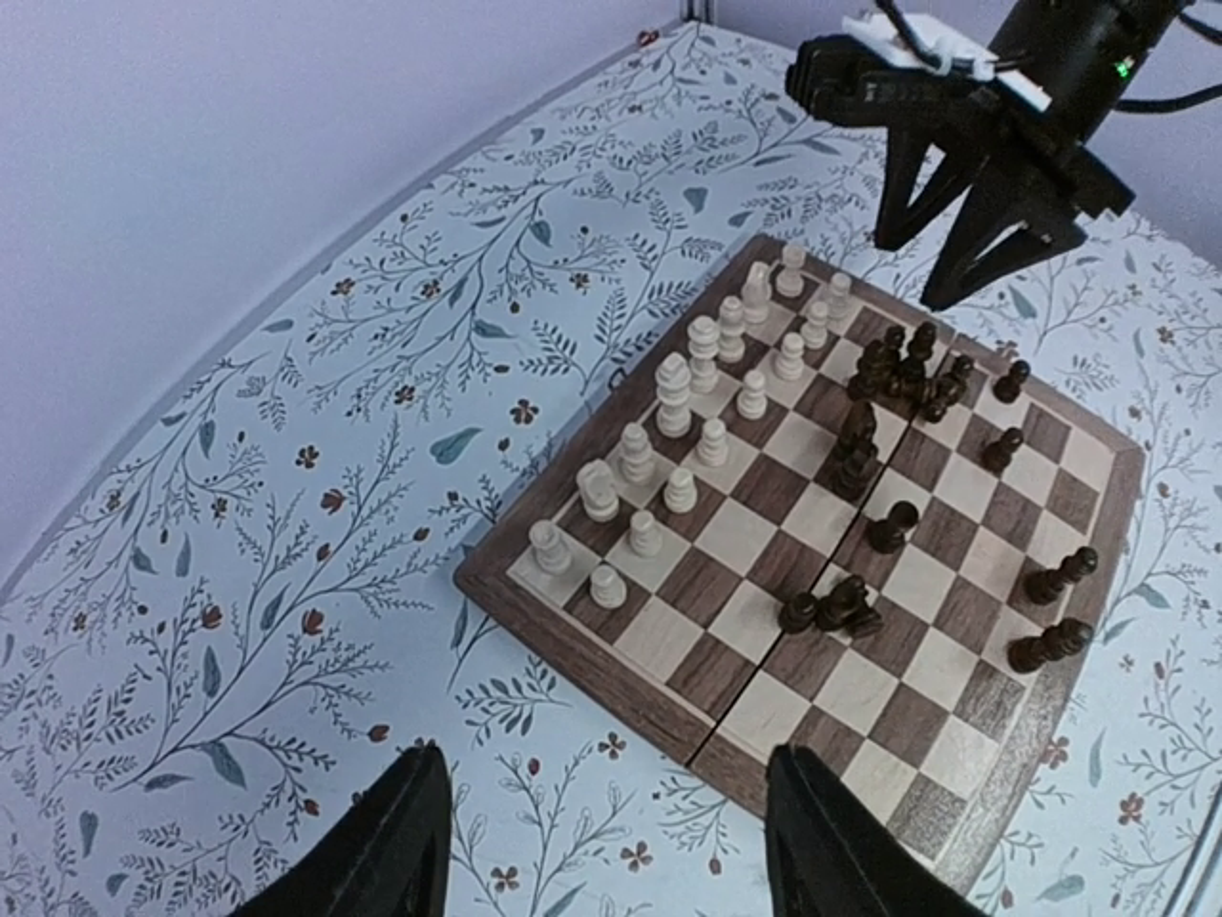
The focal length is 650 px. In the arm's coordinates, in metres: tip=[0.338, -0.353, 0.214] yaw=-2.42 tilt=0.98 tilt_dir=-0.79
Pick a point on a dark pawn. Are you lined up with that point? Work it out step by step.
Dark pawn: pixel (995, 457)
Going straight down, the gripper lands at: (648, 788)
Offset right in the image ≈ 0.188 m
Offset up in the image ≈ 0.144 m
Image right, in the arm's axes = (cos(yaw), sin(yaw)) = (cos(-2.42), sin(-2.42)) = (-0.751, -0.661)
Image up, in the arm's axes = (-sin(yaw), cos(yaw)) = (0.661, -0.751)
Move = offset right · image right + offset up · image up = 0.188 · (-0.751, -0.661) + 0.144 · (0.661, -0.751) = (-0.046, -0.232) m
Target = tip + move = (0.338, -0.353) + (-0.046, -0.232) = (0.292, -0.585) m
Distance to move = √((-0.046)² + (-0.232)²) = 0.237 m
Lined up (within 0.02 m)? 0.237 ≥ 0.02, so no
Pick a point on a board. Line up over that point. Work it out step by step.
Board: pixel (919, 711)
Going straight down, the gripper lands at: (648, 788)
Offset right in the image ≈ 0.123 m
Offset up in the image ≈ 0.023 m
Image right, in the arm's axes = (cos(yaw), sin(yaw)) = (cos(-2.42), sin(-2.42)) = (-0.751, -0.661)
Image up, in the arm's axes = (-sin(yaw), cos(yaw)) = (0.661, -0.751)
Move = offset right · image right + offset up · image up = 0.123 · (-0.751, -0.661) + 0.023 · (0.661, -0.751) = (-0.077, -0.099) m
Target = tip + move = (0.338, -0.353) + (-0.077, -0.099) = (0.261, -0.452) m
Distance to move = √((-0.077)² + (-0.099)²) = 0.125 m
Already lined up (within 0.02 m)? 0.125 ≥ 0.02, so no
